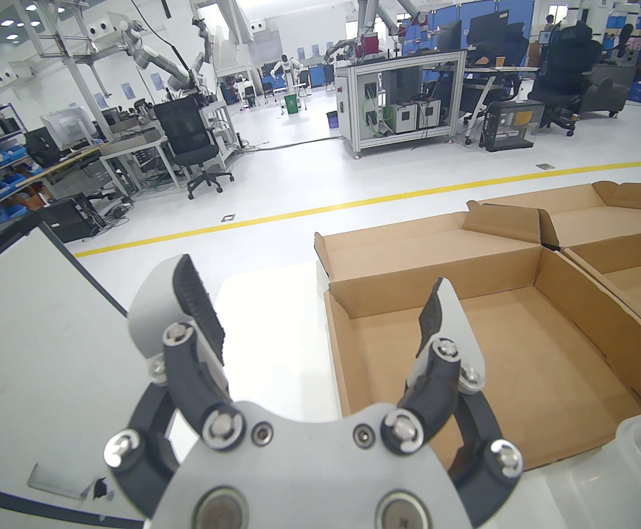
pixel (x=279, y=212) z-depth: 2216 mm
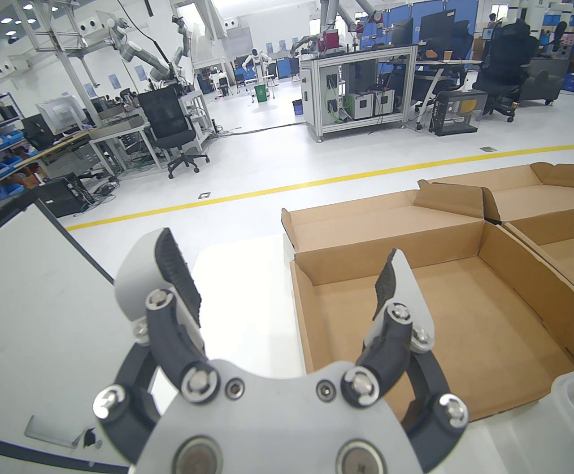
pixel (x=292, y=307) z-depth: 356 mm
